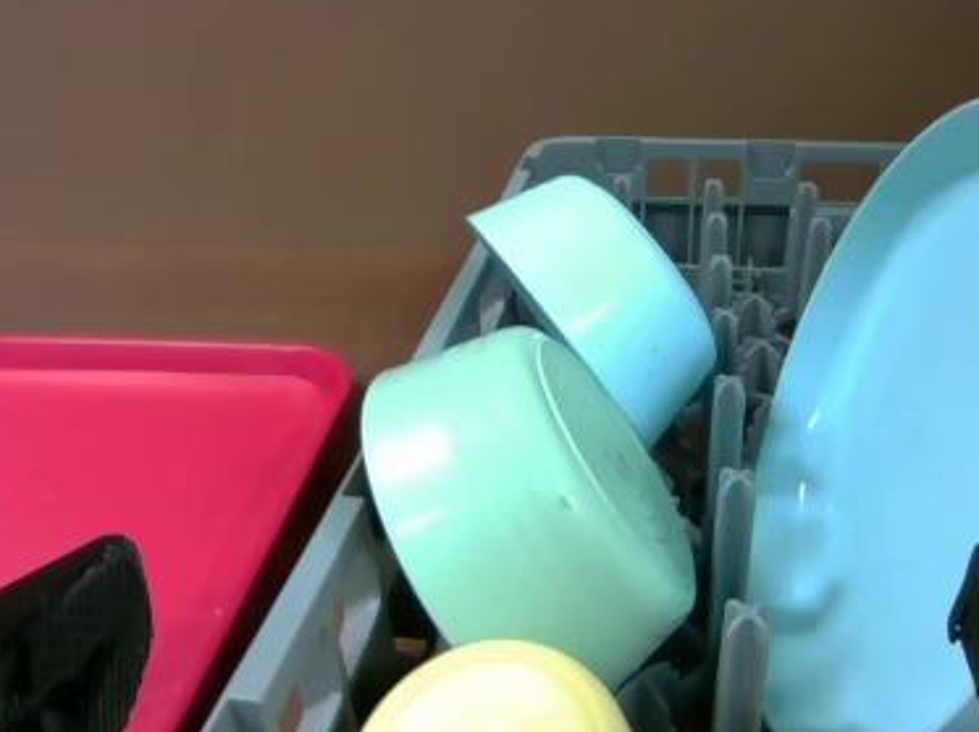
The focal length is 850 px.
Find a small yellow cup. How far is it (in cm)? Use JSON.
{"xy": [502, 691], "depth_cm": 14.1}
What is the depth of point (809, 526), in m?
0.31
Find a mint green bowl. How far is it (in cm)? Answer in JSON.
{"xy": [526, 507], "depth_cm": 21.6}
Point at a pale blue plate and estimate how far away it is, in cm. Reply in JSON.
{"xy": [969, 397], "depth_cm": 25.5}
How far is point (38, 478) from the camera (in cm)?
40.3
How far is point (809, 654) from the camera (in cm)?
27.2
